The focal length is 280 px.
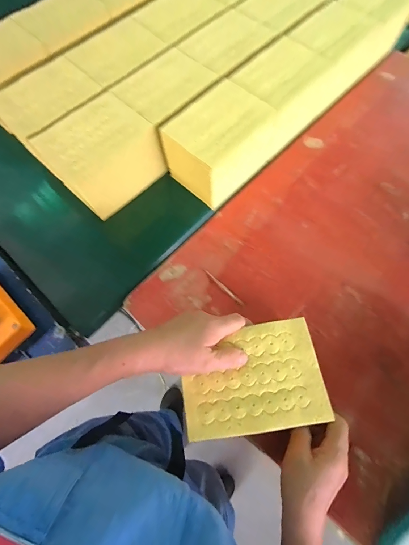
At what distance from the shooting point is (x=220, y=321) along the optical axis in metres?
0.340

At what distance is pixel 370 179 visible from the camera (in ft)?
1.811

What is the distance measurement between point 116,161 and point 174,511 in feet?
1.531

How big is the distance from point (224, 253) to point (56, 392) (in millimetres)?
328

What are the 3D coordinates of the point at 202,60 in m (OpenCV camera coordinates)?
(-0.004, -0.396, 0.523)

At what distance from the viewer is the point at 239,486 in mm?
1061

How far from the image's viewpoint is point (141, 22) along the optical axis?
52.8cm

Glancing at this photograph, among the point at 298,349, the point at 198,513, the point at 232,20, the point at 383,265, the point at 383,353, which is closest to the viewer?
the point at 198,513

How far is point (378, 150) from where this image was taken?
0.571 metres

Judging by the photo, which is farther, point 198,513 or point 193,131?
point 193,131

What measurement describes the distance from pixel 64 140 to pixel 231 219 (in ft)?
1.015

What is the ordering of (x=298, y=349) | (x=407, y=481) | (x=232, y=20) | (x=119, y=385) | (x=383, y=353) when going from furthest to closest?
(x=119, y=385), (x=232, y=20), (x=383, y=353), (x=407, y=481), (x=298, y=349)

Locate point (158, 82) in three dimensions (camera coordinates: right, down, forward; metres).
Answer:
(-0.083, -0.341, 0.501)

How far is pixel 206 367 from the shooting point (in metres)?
0.295

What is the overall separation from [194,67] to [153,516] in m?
0.638

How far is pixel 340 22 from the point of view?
1.803ft

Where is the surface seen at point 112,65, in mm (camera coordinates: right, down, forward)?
(-166, -375, 506)

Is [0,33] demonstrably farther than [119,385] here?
No

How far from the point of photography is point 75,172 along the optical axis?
441 millimetres

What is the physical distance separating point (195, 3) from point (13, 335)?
0.725m

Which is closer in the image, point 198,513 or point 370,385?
point 198,513

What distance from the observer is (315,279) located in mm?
480

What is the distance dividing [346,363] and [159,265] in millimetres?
353
